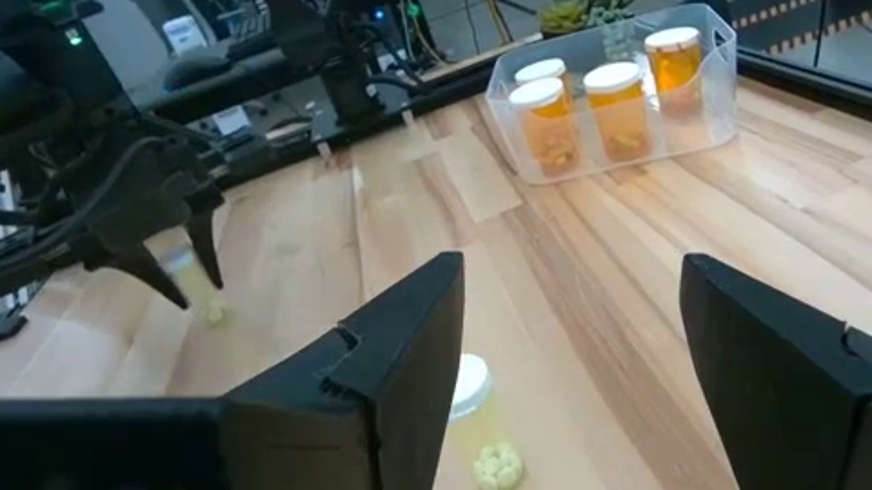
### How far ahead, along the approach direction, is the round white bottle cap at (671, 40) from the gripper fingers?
16.3in

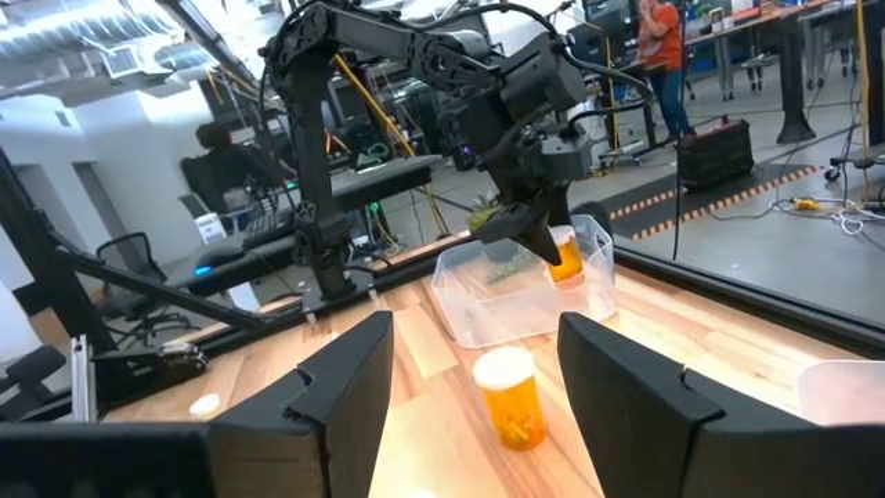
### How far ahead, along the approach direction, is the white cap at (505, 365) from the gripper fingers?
7.7in

